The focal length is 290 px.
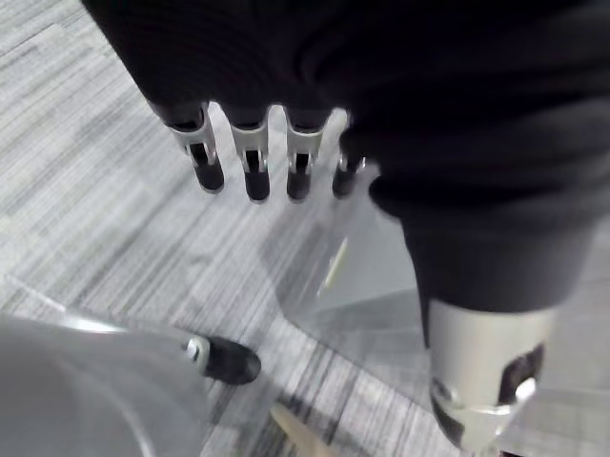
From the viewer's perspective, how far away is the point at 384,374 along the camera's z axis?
0.527 m

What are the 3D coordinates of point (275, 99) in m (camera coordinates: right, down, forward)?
(-0.010, -0.039, 0.080)

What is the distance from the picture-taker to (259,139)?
0.446ft

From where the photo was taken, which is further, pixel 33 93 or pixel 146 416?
pixel 33 93

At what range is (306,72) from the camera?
0.065m

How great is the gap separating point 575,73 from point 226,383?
553 mm

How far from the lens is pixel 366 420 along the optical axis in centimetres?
53.7

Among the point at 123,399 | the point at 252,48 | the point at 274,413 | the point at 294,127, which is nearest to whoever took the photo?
the point at 252,48

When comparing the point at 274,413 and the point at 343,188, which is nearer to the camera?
the point at 343,188

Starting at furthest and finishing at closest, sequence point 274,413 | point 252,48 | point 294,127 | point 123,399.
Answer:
point 274,413 → point 123,399 → point 294,127 → point 252,48

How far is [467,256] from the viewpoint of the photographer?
66 millimetres

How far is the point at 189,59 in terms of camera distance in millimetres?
68

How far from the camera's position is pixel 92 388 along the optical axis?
137 millimetres

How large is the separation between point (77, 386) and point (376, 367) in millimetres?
479

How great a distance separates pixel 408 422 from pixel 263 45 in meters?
0.669

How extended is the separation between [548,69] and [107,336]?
216 millimetres

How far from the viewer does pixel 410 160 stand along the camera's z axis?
61mm

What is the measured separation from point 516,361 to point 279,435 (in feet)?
1.709

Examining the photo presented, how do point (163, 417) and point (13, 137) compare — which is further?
point (13, 137)

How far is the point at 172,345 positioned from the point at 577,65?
0.245 m

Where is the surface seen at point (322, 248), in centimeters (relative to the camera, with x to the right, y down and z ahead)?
(2.5, 2.2, 62.1)

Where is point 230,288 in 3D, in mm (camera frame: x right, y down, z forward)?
(-153, 95, 542)

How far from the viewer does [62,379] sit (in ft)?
0.412
